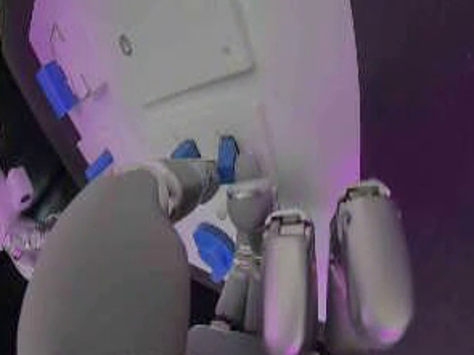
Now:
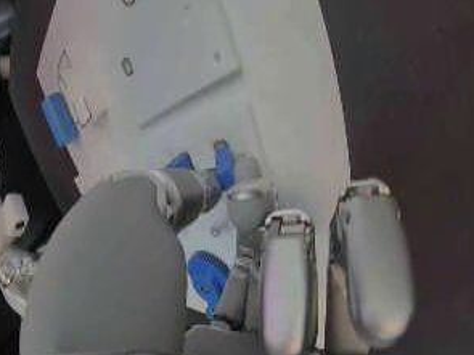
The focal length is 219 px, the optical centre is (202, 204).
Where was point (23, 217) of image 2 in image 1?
[28, 191]
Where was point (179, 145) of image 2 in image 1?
[184, 131]
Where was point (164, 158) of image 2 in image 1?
[169, 141]
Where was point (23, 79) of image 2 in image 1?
[15, 45]
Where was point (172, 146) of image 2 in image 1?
[178, 131]
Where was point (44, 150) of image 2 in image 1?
[44, 113]
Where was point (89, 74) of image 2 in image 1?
[84, 49]
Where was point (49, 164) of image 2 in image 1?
[50, 127]
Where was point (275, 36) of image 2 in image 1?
[294, 34]
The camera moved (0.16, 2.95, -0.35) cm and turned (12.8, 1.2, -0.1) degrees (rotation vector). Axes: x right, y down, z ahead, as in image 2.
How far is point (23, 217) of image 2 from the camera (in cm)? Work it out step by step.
Same point in image 1: (28, 191)
Lens distortion: too large to triangulate
Estimated depth ~ 26.6 cm
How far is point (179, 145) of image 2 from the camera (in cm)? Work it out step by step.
Same point in image 1: (184, 131)
Lens distortion: too large to triangulate
Estimated depth ~ 17.2 cm
